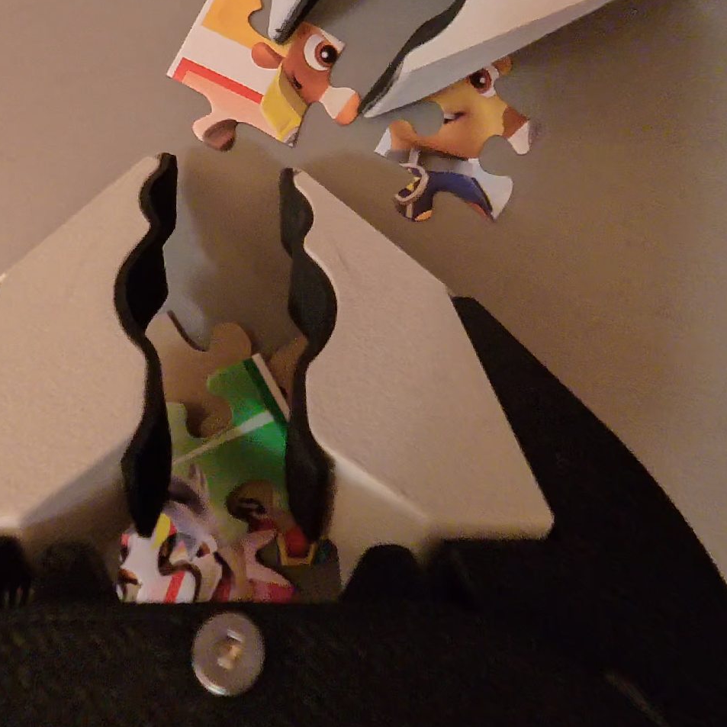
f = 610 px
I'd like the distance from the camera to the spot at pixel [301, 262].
Around 4.1in

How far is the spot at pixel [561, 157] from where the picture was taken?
Around 7.2in

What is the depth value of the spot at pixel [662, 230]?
Around 7.6in

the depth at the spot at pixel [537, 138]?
Around 7.0in

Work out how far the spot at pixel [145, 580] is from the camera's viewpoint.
Around 6.1in

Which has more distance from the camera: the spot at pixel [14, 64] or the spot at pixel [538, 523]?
The spot at pixel [14, 64]

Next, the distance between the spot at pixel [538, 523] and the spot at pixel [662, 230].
Around 5.9in

